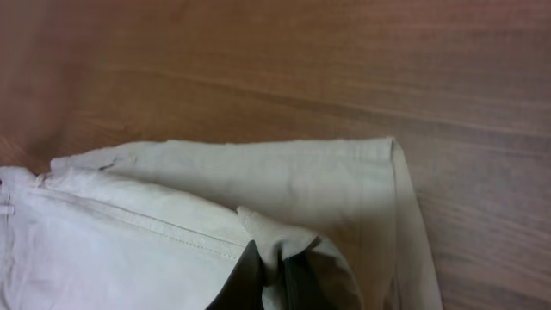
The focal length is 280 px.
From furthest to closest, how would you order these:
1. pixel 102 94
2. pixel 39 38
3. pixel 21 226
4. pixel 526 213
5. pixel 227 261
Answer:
pixel 39 38 > pixel 102 94 > pixel 21 226 > pixel 227 261 > pixel 526 213

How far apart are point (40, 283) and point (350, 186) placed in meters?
0.388

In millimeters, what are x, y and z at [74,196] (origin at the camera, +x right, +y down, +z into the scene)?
(-243, 52, 338)

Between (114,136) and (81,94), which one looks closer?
(114,136)

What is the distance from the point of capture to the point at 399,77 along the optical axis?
0.248m

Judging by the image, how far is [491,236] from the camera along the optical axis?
19.5 cm

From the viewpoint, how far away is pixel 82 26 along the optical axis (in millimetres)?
544

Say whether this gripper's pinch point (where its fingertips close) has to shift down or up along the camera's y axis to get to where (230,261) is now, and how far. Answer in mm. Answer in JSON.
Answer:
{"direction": "down", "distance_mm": 59}

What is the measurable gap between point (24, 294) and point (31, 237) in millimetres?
68

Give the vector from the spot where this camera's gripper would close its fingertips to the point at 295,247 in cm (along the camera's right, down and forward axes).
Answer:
(0.7, -0.6, -0.9)

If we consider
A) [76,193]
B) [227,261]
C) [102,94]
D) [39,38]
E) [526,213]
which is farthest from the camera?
[39,38]

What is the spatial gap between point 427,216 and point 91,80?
0.543m

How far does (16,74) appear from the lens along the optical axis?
0.640m

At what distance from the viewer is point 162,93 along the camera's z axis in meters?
0.390

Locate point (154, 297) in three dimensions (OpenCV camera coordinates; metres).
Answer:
(-0.115, 0.140, 0.270)

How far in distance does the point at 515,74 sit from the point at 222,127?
0.888ft

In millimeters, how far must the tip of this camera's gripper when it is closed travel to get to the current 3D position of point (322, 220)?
148

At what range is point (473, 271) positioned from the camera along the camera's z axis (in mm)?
196

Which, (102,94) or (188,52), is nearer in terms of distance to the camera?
(188,52)

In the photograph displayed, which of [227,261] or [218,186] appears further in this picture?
[218,186]

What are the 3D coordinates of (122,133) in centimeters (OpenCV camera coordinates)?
(-22.2, -3.1, 41.1)

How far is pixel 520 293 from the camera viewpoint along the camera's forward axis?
0.183 metres

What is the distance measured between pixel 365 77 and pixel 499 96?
0.341 feet

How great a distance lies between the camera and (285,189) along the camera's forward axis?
0.260m

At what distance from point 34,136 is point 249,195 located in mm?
516

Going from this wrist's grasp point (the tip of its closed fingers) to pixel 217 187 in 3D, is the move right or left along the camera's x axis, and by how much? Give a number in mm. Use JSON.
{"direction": "left", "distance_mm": 57}

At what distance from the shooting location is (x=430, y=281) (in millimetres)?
199
